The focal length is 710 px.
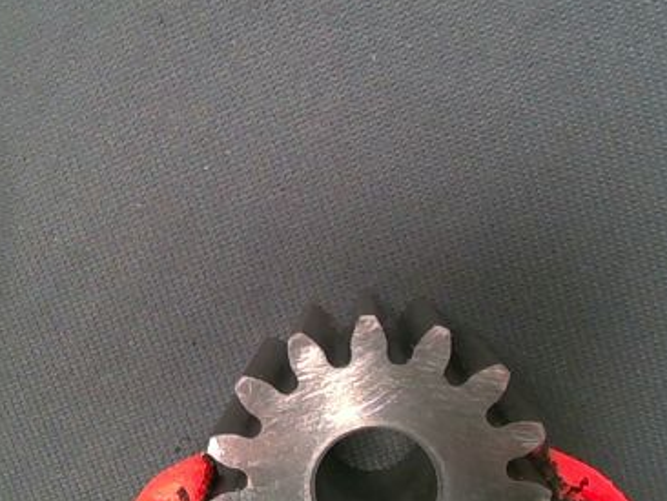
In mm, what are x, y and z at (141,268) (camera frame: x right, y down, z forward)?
(-29, 3, 106)

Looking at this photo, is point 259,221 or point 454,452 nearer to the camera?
point 454,452

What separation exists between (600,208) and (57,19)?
0.084 m

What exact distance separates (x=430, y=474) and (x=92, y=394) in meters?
0.055

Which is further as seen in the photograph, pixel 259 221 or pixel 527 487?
pixel 259 221

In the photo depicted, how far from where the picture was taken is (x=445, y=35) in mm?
104

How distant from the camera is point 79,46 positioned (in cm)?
10.5

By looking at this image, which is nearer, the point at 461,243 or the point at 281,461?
the point at 281,461

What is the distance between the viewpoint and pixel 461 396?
7.9 cm

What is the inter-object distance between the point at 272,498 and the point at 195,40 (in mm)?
66

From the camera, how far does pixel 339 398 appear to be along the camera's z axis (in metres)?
0.079

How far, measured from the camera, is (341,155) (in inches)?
4.14

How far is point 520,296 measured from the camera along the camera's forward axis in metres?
0.106

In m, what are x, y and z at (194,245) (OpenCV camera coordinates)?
(-0.021, -0.001, 0.106)

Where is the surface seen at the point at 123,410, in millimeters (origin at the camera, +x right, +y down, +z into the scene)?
(-33, 25, 107)

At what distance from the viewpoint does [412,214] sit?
106 mm

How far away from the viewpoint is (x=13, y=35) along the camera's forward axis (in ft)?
0.343

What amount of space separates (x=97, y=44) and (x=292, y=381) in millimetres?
59

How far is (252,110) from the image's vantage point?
0.345ft

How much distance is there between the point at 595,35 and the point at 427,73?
0.080ft

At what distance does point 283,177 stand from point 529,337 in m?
0.044
